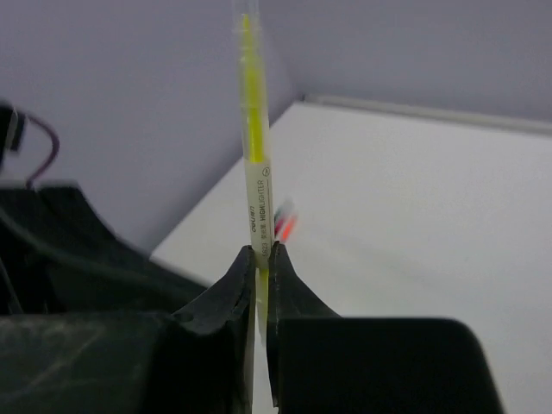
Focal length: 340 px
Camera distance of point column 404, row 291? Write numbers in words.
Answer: Forty centimetres
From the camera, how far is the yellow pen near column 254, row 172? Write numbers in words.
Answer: Thirteen centimetres
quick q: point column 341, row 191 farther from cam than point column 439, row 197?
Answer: Yes
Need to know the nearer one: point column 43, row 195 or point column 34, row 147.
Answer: Point column 43, row 195
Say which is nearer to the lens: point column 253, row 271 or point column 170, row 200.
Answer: Point column 253, row 271
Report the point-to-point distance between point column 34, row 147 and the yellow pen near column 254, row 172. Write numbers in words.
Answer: Fifty-seven centimetres
